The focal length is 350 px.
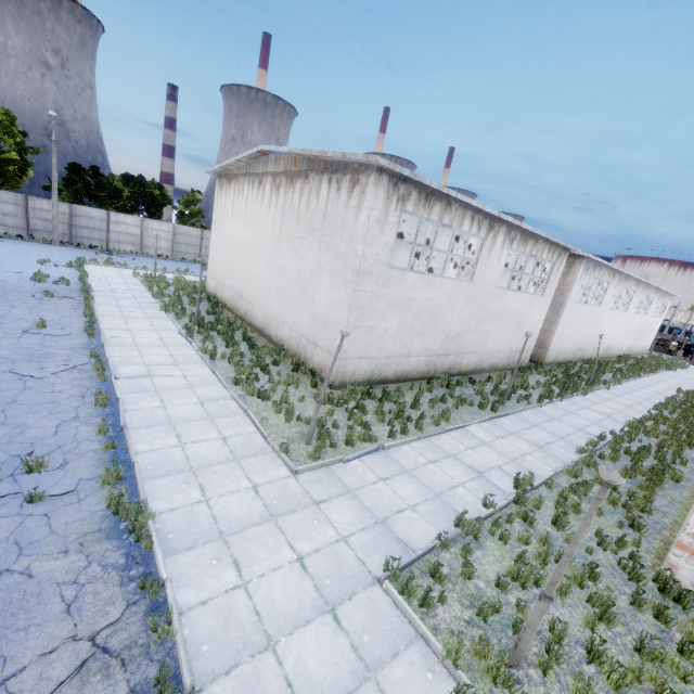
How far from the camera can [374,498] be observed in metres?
8.05

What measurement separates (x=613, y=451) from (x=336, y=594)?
1253 cm

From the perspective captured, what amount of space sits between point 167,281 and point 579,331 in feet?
103

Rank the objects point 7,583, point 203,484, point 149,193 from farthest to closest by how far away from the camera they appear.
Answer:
point 149,193, point 203,484, point 7,583

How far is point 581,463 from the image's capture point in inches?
466

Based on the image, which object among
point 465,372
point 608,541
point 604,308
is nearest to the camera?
point 608,541

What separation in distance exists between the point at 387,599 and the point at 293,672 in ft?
6.08

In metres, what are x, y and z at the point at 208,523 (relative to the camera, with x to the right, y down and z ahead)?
(-2.57, 3.27, 6.44)

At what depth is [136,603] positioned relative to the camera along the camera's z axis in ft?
16.1

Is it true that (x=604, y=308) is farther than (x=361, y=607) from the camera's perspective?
Yes

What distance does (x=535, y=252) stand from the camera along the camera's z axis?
19.0 m

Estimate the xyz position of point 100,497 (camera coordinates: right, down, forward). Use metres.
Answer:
(-4.61, 2.81, 6.49)

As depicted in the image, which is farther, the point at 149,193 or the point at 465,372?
the point at 149,193

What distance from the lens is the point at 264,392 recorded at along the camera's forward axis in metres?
11.3

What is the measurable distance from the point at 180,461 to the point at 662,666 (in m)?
9.53

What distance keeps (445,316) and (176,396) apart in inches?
456

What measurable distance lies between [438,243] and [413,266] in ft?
9.92

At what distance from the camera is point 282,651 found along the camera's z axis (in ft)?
15.5

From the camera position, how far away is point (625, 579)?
287 inches

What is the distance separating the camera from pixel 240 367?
13.0 meters

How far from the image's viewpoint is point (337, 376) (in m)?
13.3

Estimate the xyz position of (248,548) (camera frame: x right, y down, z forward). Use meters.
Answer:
(-1.73, 3.55, 6.12)

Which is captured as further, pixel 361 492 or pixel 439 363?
pixel 439 363
